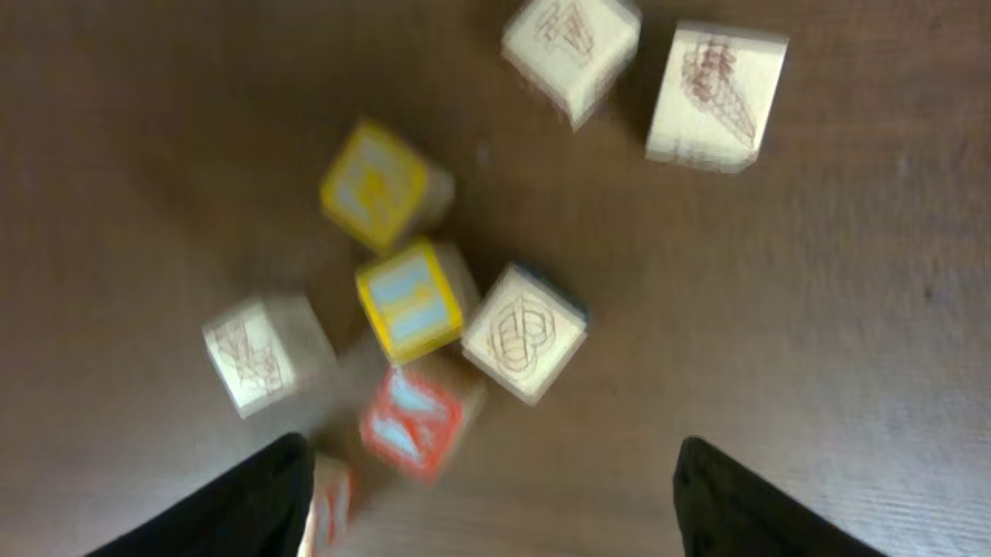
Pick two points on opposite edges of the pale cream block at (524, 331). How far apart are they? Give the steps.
Physical span ≈ 3.4 cm
Edge pixels: (492, 375), (554, 292)
Apparent span = √((554 − 492)² + (375 − 292)²) = 104 px
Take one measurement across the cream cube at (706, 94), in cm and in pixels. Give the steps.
Physical span ≈ 3.1 cm
Edge pixels: (663, 83), (768, 110)
Apparent span = √((768 − 663)² + (110 − 83)²) = 108 px
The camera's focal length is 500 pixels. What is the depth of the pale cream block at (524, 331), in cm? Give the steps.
Distance = focal length × physical span ÷ apparent span = 500 × 3.4 ÷ 104 = 16.3 cm
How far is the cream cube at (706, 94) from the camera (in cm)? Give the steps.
Distance = focal length × physical span ÷ apparent span = 500 × 3.1 ÷ 108 = 14.4 cm
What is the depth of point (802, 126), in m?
0.167
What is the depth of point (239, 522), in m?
0.069
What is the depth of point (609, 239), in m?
0.183
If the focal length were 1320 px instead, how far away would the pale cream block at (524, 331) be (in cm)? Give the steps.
Distance = focal length × physical span ÷ apparent span = 1320 × 3.4 ÷ 104 = 43.2 cm
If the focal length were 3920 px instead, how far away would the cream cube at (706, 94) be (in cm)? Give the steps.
Distance = focal length × physical span ÷ apparent span = 3920 × 3.1 ÷ 108 = 112.5 cm
